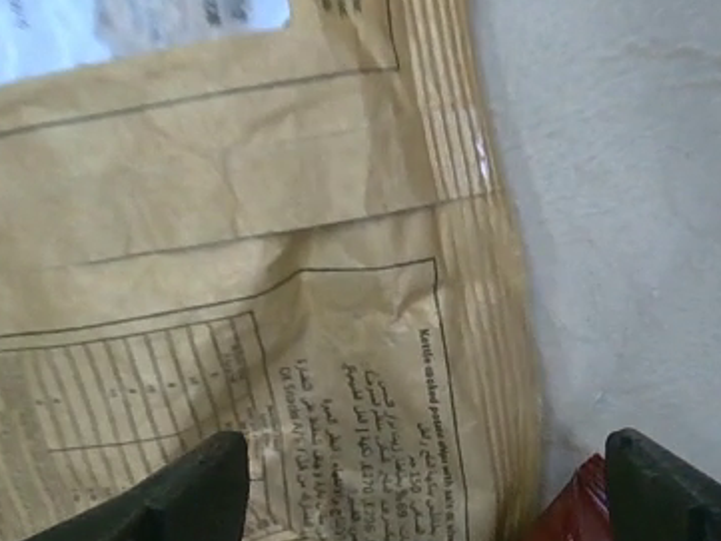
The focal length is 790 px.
In this image, the depth of the spot at column 426, row 140 is roughly 0.149 metres.
From where the picture was taken, the spot at column 406, row 124 is about 0.146 metres away.
Looking through the camera, the spot at column 624, row 78 is about 0.160 metres away.
Seen from the camera, the spot at column 264, row 106 lies at a depth of 0.141 metres.
The distance of the spot at column 426, row 140 from the spot at column 406, row 124 is about 0.005 metres.
